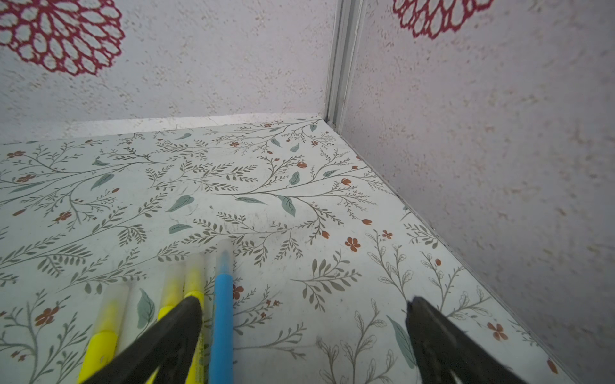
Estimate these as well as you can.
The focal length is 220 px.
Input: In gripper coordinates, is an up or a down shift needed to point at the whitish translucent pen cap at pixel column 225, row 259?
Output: down
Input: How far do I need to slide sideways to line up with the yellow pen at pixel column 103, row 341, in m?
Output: left 0.140 metres
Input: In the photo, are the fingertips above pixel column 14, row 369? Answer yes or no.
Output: yes
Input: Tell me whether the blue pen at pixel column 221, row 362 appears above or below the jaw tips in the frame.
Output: below
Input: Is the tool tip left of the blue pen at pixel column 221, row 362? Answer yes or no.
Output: no
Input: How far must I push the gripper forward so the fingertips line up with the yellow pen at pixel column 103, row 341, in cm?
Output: approx. 2.5 centimetres
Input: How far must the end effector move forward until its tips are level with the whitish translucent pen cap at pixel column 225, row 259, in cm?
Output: approx. 9.5 centimetres
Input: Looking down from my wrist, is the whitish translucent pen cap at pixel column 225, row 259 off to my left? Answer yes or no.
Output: yes
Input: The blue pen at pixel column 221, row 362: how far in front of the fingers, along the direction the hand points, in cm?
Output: approx. 1.8 centimetres
